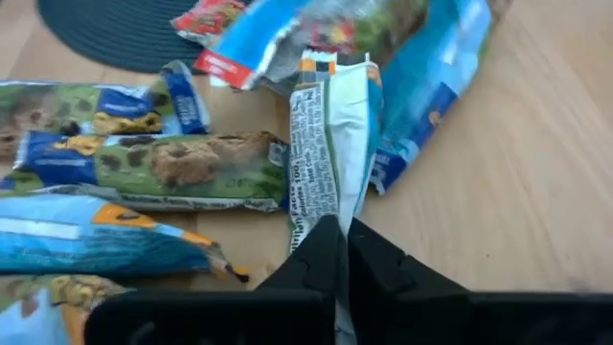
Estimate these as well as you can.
Pick the nearer of the surface at [81, 152] and the surface at [490, 44].
=> surface at [81, 152]
Is the camera closer to the surface at [54, 138] than to the surface at [348, 116]?
=> Nope
Less than 200 mm from the camera: is that where the surface at [128, 174] is?
=> Yep
